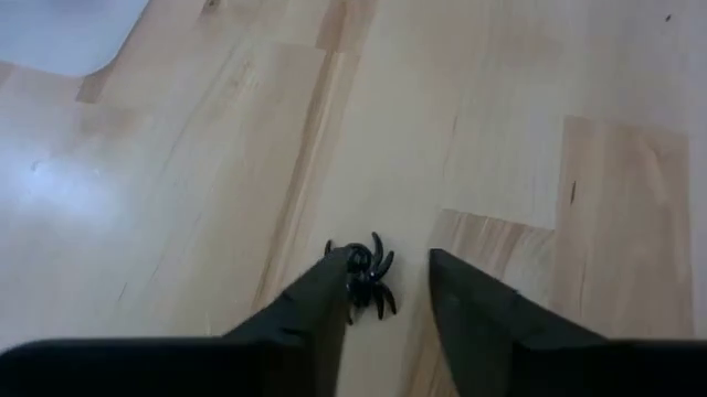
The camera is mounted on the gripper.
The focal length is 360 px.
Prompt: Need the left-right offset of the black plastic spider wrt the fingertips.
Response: The left/right displacement of the black plastic spider relative to the tool tip is 6 millimeters left.

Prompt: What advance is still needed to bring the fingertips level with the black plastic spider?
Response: To be level with the black plastic spider, the gripper must still advance 16 millimeters.

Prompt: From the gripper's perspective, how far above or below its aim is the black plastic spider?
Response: Seen from the wrist camera, the black plastic spider sits off the gripper axis vertically, at 10 millimeters down.

